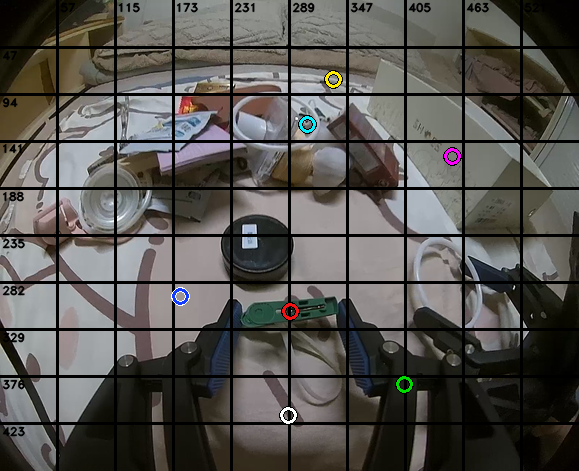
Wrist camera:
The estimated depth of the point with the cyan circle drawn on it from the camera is 18.4 centimetres.
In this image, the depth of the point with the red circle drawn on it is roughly 10.7 centimetres.
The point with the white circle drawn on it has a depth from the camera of 9.9 centimetres.
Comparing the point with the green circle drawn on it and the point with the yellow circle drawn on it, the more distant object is the point with the yellow circle drawn on it.
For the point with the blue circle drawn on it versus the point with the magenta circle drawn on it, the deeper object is the point with the magenta circle drawn on it.
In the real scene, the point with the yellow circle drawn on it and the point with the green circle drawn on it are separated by 49.9 centimetres, point to point.
